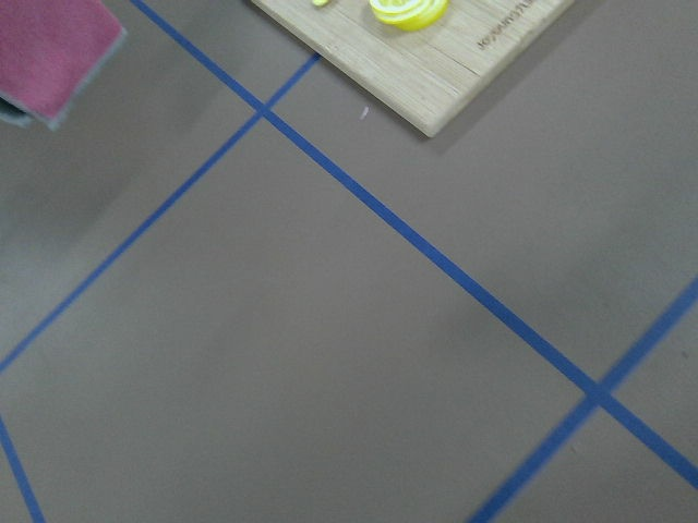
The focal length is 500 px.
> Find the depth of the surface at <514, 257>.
381mm.
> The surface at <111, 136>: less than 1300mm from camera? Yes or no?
Yes.
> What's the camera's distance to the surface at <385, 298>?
402mm.
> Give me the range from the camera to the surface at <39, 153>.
605mm.
